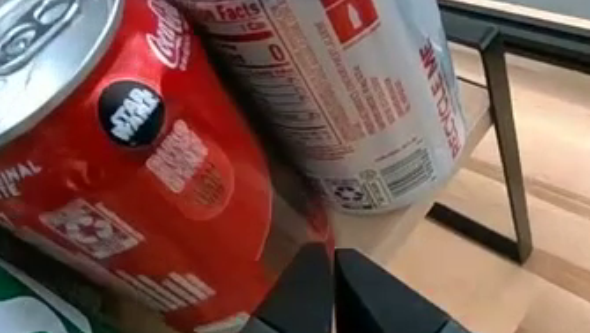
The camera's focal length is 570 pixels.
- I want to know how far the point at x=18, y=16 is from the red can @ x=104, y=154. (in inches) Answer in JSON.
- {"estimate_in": 1.5}
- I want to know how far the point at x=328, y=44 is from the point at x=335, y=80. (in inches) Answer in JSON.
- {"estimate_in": 0.5}
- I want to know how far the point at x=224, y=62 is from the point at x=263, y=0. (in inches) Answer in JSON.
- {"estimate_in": 1.0}
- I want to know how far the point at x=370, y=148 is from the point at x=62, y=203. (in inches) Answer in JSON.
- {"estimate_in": 3.5}
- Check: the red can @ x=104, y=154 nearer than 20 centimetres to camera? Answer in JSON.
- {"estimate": true}
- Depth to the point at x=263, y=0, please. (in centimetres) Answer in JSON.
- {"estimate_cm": 12.4}
